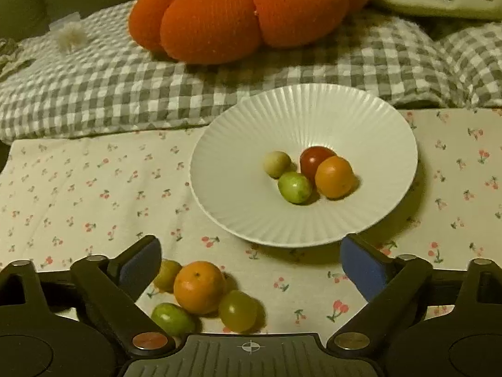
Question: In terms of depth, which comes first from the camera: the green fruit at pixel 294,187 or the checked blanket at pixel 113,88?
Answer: The green fruit.

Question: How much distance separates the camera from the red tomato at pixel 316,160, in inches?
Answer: 12.4 inches.

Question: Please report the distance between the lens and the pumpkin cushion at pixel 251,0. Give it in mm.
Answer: 381 millimetres.

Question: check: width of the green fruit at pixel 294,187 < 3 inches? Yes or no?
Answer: Yes.

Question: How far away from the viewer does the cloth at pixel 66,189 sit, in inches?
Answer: 16.5 inches.

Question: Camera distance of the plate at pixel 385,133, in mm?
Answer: 324 millimetres.

